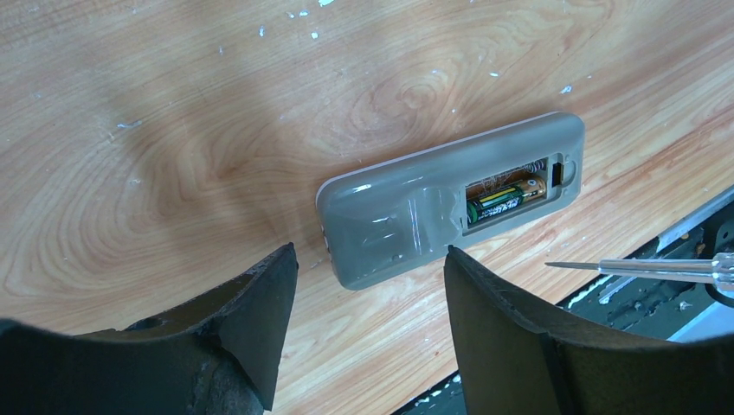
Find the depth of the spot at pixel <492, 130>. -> 17.0 cm, roughly.
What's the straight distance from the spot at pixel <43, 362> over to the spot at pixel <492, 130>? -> roughly 16.7 cm
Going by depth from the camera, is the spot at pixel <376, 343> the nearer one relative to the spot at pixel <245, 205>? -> No.
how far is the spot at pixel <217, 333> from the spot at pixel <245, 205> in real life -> Around 7.9 cm, point to point.
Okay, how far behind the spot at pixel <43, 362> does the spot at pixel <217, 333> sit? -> The spot at pixel <217, 333> is farther by 3.3 cm.
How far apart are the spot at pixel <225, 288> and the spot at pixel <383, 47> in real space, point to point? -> 10.3 cm or so.
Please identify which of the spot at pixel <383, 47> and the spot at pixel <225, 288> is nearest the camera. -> The spot at pixel <225, 288> sits closer.
